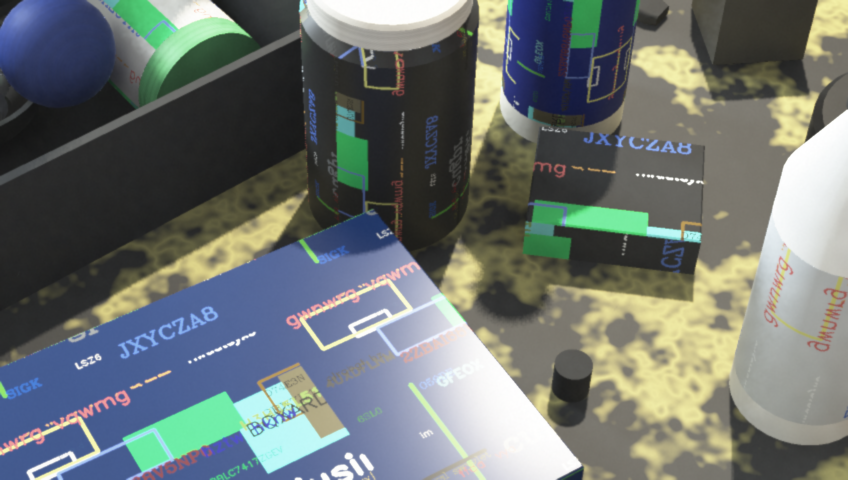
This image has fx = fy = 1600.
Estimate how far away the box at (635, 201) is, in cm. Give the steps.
True span: about 8.3 cm
Edges: (530, 189), (701, 210)
Span in the image = sqrt((701 - 530)^2 + (210 - 189)^2) = 172 px
Distance from the camera = focal length * true span / span in the image = 1600 * 8.3 / 172 = 77.2 cm
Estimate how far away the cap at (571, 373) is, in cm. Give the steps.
True span: about 2.3 cm
Edges: (567, 401), (576, 350)
Span in the image = sqrt((576 - 567)^2 + (401 - 350)^2) = 52 px
Distance from the camera = focal length * true span / span in the image = 1600 * 2.3 / 52 = 70.8 cm
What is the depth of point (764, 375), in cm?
69.1
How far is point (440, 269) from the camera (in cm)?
77.5
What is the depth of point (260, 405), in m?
0.635
